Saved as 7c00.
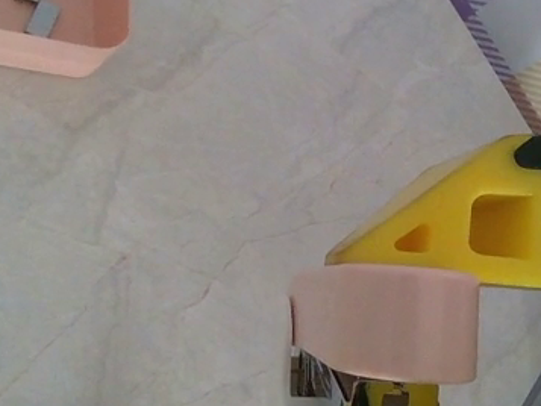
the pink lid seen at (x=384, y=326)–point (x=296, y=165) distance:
36 centimeters
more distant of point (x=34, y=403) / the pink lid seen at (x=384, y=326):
point (x=34, y=403)
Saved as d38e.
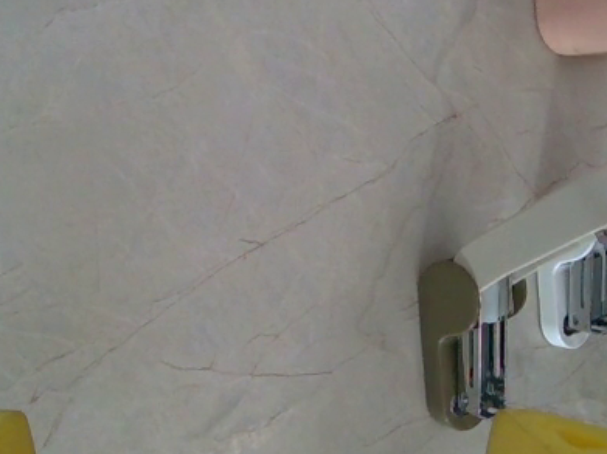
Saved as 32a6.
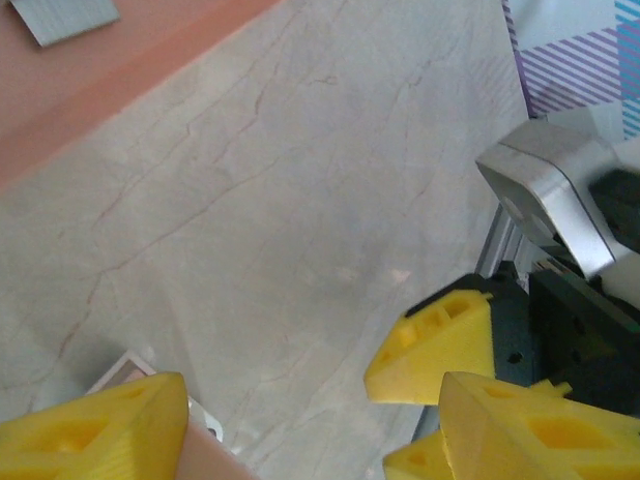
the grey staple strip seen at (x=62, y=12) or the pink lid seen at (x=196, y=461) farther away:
the grey staple strip
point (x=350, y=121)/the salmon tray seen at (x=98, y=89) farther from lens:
point (x=350, y=121)
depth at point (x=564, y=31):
43 centimeters
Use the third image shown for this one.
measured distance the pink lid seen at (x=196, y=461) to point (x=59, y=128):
10 centimeters
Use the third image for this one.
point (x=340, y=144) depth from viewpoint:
22 centimeters
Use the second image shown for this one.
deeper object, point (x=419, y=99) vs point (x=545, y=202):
point (x=419, y=99)
